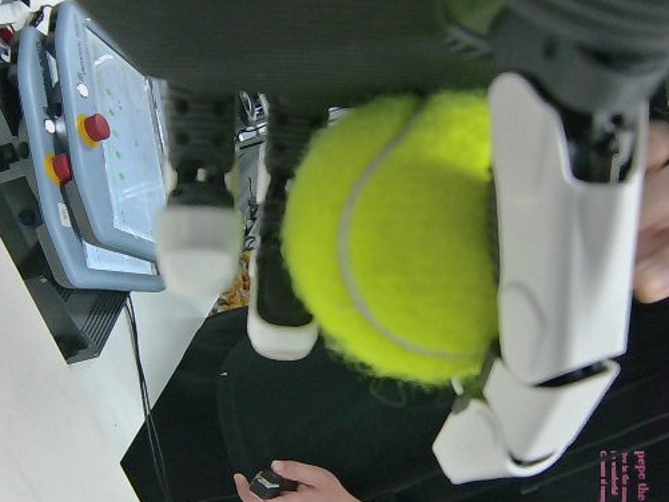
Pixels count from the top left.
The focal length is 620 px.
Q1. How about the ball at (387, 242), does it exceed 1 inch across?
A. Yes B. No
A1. A

